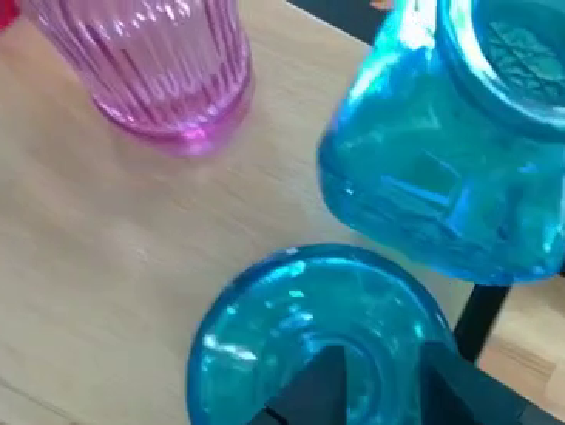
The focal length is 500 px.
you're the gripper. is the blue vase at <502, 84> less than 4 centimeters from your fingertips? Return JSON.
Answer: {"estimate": false}
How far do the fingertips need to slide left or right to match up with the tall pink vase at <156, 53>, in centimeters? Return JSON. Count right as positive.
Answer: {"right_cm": -6}
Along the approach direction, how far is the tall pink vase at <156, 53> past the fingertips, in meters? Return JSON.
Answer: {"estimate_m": 0.06}
